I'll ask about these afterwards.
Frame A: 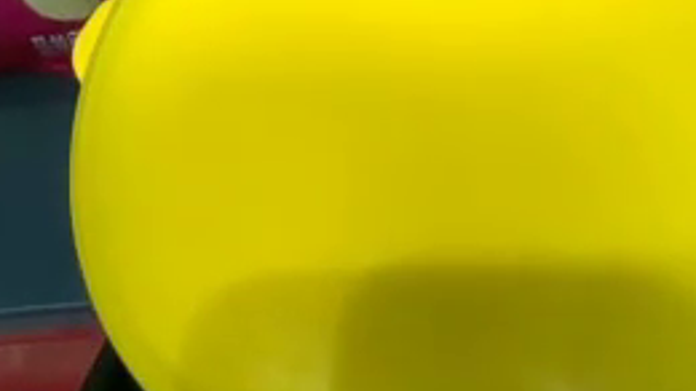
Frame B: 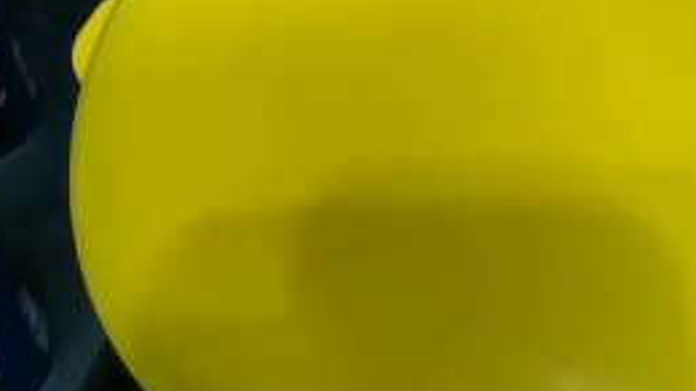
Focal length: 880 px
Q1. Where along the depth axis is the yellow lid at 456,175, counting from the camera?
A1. 7.1 cm

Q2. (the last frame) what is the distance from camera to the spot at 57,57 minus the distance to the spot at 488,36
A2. 39.1 cm

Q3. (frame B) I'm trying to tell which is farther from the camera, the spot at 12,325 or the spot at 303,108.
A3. The spot at 12,325

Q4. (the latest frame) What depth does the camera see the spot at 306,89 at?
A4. 7.3 cm

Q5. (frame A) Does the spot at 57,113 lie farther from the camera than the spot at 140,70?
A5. Yes

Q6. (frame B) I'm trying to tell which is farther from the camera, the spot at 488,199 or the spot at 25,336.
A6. The spot at 25,336

